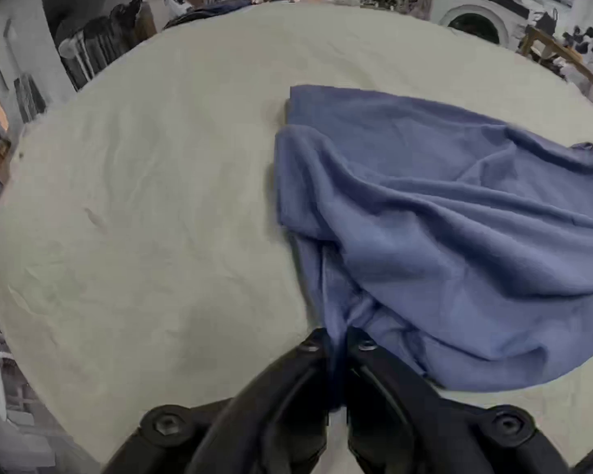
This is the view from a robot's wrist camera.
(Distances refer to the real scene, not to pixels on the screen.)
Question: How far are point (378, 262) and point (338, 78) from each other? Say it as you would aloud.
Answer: Two hundred thirteen millimetres

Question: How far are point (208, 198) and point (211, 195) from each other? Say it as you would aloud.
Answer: Three millimetres

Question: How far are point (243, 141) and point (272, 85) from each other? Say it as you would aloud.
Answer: Ninety-six millimetres

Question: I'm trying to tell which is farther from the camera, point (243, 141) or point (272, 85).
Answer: Point (272, 85)

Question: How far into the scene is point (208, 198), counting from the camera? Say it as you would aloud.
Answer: One hundred fifty-four millimetres

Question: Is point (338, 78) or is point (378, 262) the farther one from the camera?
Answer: Point (338, 78)

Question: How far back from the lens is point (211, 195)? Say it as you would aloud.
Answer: One hundred fifty-five millimetres

